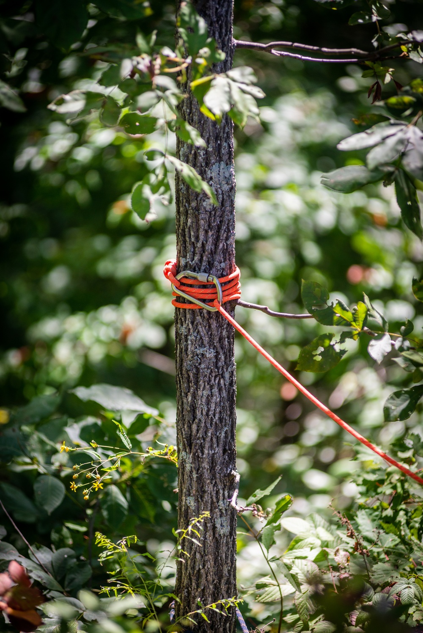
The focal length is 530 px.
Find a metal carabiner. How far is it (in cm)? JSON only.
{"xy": [202, 279], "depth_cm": 103.2}
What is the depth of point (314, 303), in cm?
102.9
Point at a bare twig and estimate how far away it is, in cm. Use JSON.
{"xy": [322, 50], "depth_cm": 98.7}
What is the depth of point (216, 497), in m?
1.102
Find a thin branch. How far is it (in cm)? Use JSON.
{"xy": [298, 46], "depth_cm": 102.6}
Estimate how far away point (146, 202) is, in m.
0.828
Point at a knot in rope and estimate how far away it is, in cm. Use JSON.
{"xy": [204, 287], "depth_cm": 106.3}
